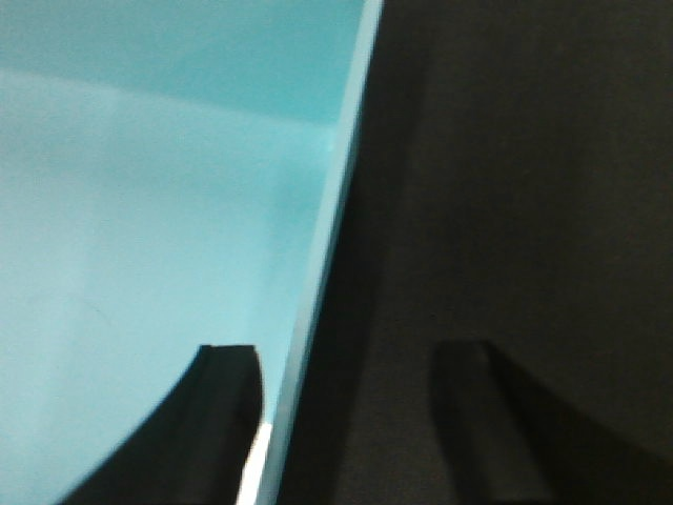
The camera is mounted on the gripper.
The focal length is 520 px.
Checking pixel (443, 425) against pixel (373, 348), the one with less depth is pixel (443, 425).
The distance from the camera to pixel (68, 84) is 9.8 in.
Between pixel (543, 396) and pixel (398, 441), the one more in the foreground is pixel (543, 396).
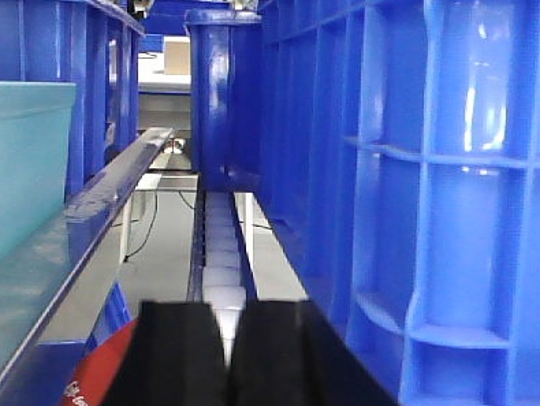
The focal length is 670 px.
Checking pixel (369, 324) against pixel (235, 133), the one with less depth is pixel (369, 324).
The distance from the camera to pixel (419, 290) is 9.1 in.
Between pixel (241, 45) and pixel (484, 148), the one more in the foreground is pixel (484, 148).
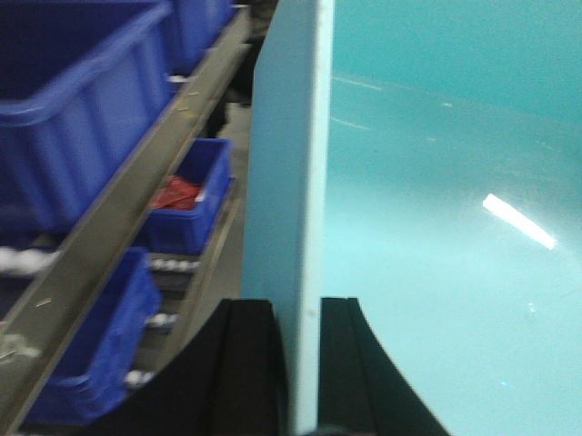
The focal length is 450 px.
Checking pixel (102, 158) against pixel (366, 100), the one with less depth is pixel (366, 100).
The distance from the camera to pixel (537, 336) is 8.7 in.
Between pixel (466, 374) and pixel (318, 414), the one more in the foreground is pixel (318, 414).
